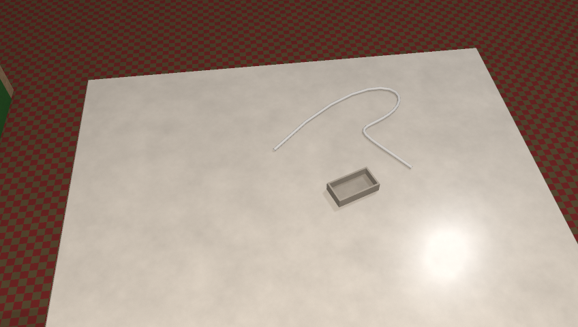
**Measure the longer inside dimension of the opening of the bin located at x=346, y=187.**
73 millimetres

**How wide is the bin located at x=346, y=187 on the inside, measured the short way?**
37 millimetres

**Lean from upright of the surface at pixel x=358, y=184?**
90°

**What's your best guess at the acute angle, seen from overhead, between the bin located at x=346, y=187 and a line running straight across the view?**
27°

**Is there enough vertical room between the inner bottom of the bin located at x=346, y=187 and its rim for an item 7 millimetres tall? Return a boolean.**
true

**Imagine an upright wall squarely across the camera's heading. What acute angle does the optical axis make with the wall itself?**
39°

